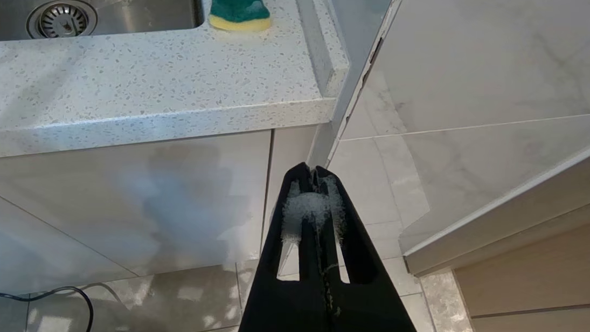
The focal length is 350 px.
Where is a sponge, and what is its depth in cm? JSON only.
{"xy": [240, 14], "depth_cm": 31.3}
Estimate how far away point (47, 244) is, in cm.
58.0
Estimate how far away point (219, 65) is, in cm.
30.8
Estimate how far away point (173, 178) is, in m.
0.426
